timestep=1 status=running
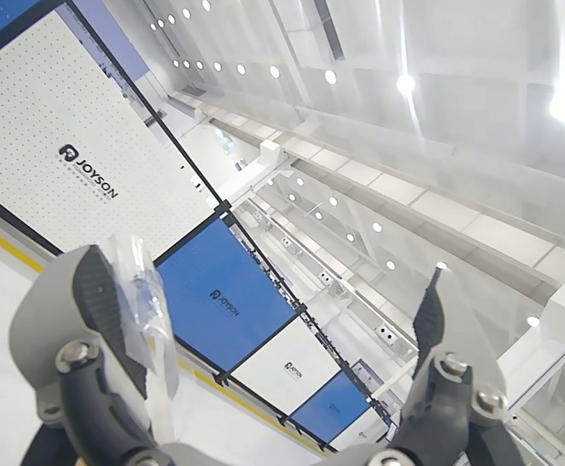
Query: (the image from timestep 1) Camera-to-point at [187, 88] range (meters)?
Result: Maybe 16.06 meters.
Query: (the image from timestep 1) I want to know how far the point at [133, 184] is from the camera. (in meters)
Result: Maybe 2.11 meters.
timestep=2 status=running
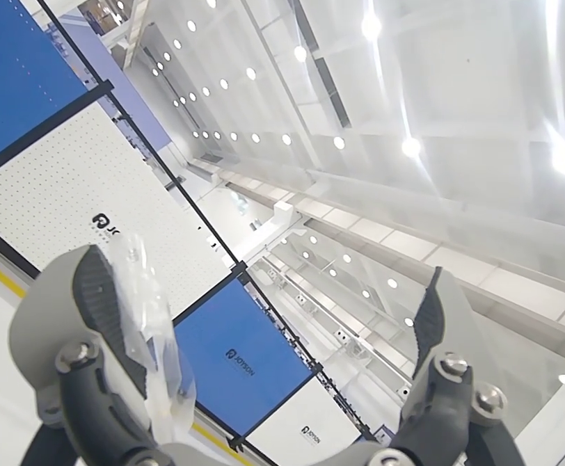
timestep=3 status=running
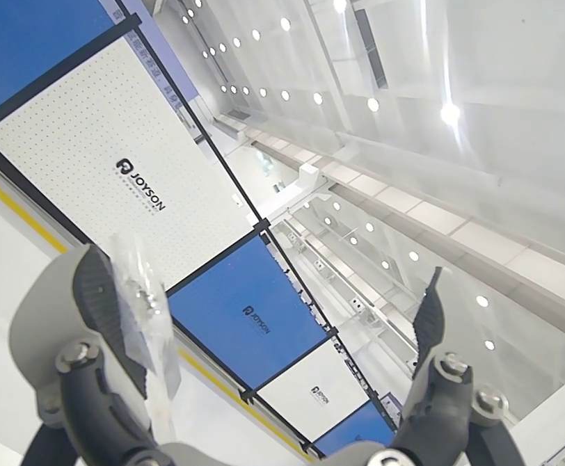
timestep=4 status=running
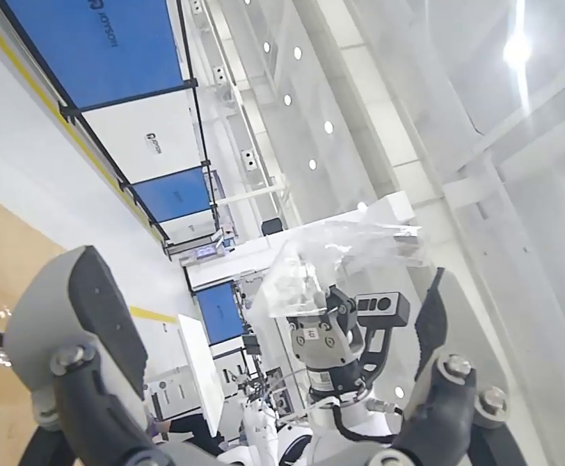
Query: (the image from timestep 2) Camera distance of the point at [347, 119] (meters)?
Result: The depth is 10.61 meters.
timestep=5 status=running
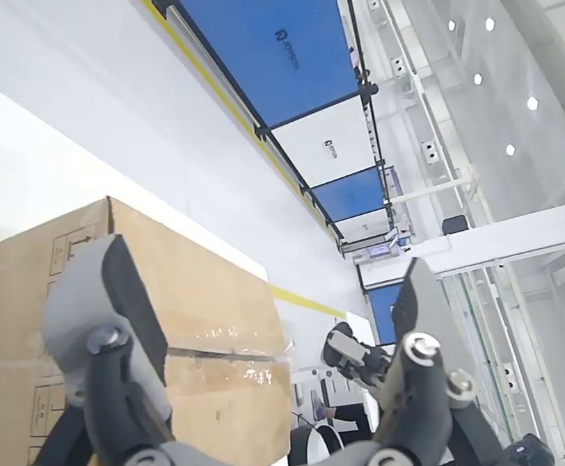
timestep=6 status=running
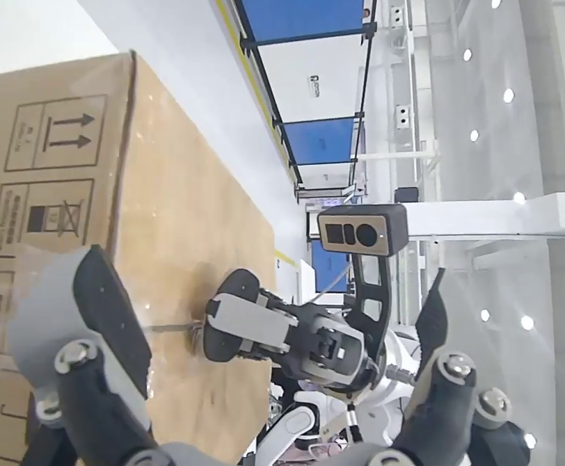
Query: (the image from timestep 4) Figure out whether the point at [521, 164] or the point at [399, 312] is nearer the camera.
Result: Looks like the point at [399, 312].
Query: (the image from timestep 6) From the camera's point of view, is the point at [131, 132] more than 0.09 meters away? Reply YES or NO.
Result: YES.
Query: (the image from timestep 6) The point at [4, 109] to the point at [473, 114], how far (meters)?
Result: That's roughly 10.16 meters.
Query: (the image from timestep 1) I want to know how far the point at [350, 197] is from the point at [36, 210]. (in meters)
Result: Best guess: 11.03 meters.
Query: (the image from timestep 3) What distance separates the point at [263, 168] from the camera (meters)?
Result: I'd estimate 15.45 meters.
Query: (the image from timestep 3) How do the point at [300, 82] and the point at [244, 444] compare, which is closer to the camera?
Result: Should be the point at [244, 444].
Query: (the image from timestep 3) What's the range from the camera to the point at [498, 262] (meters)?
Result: Around 8.10 meters.
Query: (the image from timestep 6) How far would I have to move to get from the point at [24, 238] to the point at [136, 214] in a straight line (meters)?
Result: The distance is about 0.05 meters.
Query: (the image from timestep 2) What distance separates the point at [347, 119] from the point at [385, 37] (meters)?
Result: Somewhere around 2.77 meters.
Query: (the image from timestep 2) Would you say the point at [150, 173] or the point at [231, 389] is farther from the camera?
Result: I'd go with the point at [231, 389].
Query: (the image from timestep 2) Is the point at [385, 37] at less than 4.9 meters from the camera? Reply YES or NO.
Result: NO.
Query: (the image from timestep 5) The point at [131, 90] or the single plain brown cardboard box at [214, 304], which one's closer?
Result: That would be the single plain brown cardboard box at [214, 304].
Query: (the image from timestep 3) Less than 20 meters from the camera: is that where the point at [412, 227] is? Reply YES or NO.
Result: YES.
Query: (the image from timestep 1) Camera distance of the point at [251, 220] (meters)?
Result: I'd estimate 14.28 meters.
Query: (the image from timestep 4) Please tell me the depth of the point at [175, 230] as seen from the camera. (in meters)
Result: 5.79 meters, roughly.
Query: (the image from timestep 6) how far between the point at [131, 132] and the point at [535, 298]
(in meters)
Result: roughly 9.36 meters
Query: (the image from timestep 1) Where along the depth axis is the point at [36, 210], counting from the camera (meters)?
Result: It's roughly 1.91 meters from the lens.
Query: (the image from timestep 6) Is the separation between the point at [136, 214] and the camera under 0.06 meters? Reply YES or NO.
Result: NO.
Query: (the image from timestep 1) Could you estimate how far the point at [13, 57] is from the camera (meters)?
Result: It's roughly 1.60 meters from the lens.
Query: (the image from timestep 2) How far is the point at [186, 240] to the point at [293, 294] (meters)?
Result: Around 11.76 meters.
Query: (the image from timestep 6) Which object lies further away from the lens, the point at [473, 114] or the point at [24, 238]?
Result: The point at [473, 114] is the more distant one.
